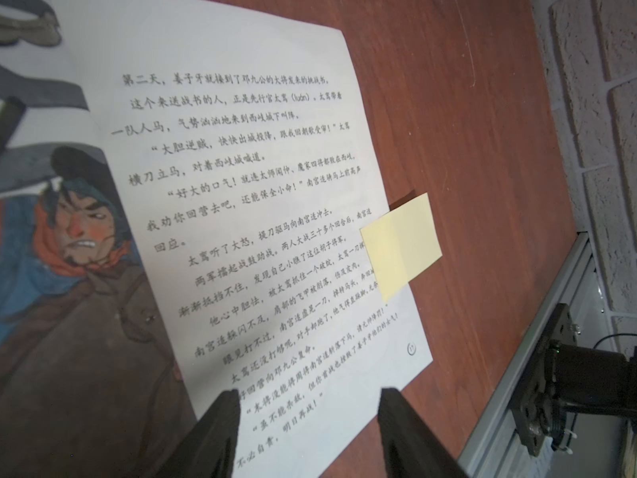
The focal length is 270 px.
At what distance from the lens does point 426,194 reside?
0.22m

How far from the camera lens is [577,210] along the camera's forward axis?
48.5 cm

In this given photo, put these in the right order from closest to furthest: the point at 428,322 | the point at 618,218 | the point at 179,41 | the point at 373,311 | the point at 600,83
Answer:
the point at 179,41 → the point at 373,311 → the point at 428,322 → the point at 600,83 → the point at 618,218

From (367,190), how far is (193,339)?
132 millimetres

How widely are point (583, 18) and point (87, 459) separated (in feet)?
2.19

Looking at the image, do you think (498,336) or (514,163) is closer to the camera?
(498,336)

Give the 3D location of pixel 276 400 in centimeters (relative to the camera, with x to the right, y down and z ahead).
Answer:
(-2.1, 7.7, 13.5)

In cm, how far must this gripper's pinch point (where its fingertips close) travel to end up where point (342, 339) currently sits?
6.9

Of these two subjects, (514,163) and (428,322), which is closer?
(428,322)

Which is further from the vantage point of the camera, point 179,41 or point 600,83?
point 600,83

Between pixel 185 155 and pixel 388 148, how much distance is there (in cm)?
14.1

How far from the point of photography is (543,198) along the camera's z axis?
15.18 inches

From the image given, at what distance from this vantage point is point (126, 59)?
4.16 inches

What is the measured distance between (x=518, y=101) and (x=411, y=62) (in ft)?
0.73

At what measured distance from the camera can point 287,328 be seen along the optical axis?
0.14 metres

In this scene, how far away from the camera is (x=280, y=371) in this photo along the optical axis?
0.449ft

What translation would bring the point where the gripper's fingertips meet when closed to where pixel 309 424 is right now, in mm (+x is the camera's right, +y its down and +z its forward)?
(-4, 44, 51)

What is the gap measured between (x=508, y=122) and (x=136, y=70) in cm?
38.5

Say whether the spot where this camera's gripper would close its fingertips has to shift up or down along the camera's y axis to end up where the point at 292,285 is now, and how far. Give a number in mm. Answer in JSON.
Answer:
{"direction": "up", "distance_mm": 28}

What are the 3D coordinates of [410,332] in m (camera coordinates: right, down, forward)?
(0.068, 0.066, 0.199)

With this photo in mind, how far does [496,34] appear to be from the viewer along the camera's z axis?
1.067ft

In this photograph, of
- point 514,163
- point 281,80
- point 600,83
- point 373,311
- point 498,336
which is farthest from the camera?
point 600,83

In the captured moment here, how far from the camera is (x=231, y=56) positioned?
132mm

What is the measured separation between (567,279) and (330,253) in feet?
1.46

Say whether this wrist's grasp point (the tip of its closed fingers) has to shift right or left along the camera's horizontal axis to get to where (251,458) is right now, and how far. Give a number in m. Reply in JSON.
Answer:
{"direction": "left", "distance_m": 0.030}

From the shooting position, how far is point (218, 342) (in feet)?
0.40

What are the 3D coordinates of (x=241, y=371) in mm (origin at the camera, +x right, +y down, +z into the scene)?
(-37, 59, 126)
